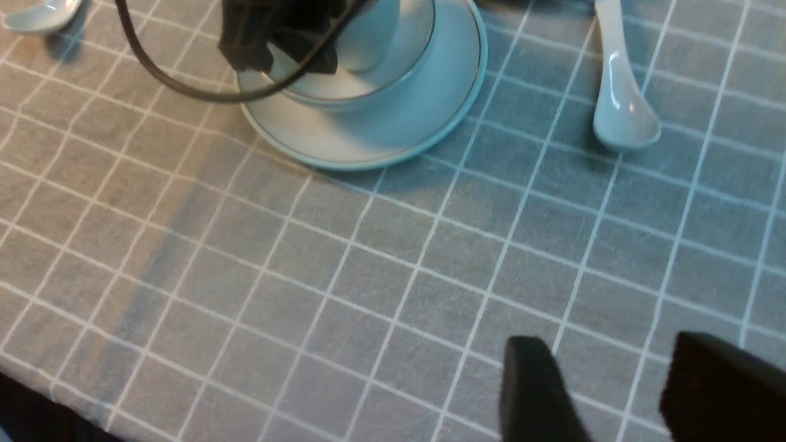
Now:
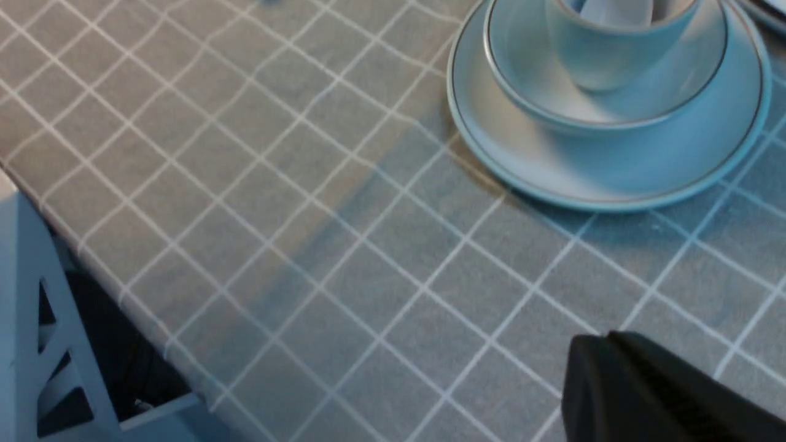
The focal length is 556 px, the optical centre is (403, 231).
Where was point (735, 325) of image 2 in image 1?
[505, 224]
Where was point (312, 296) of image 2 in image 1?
[169, 305]
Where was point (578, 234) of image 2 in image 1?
[375, 190]
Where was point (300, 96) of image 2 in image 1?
[116, 136]
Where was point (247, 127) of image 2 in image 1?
[74, 177]
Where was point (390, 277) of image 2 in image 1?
[232, 269]
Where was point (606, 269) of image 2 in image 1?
[402, 210]
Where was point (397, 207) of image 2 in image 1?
[224, 209]
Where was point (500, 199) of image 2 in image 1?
[308, 178]
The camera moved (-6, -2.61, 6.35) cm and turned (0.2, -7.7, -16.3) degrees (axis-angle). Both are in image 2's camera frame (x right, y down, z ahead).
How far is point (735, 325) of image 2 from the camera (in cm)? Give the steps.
Same point in image 1: (505, 224)
Lens distortion: small
Corrected for the turn = (505, 224) rotated by (-0.2, 7.7, 16.3) degrees = (581, 266)
Parallax in x = 581 − 735 = -154 px
Pixels from centre = 581 − 403 = 178 px
Depth = (focal length × move right − pixels from centre × move ahead) ÷ parallax = (556 × (-6) − 178 × 6.35) ÷ (-154) = (-3336 − 1130.3) ÷ (-154) = -4466.3 ÷ (-154) = 29.0 cm
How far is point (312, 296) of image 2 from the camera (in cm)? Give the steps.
Same point in image 1: (169, 305)
Lens distortion: small
Corrected for the turn = (169, 305) rotated by (-0.2, 7.7, 16.3) degrees = (241, 248)
Parallax in x = 241 − 312 = -71 px
Pixels from centre = 241 − 403 = -162 px
Depth = (focal length × move right − pixels from centre × move ahead) ÷ parallax = (556 × (-6) − (-162) × 6.35) ÷ (-71) = (-3336 − (-1028.7)) ÷ (-71) = -2307.3 ÷ (-71) = 32.5 cm
